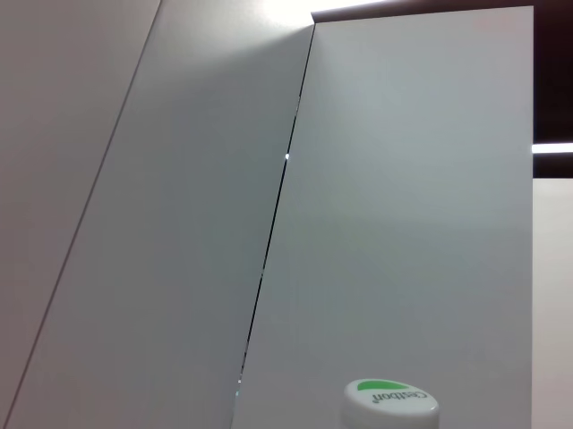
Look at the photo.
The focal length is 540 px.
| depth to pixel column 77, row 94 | 0.518 metres |
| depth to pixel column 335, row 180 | 0.958 metres |
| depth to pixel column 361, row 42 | 1.093 metres |
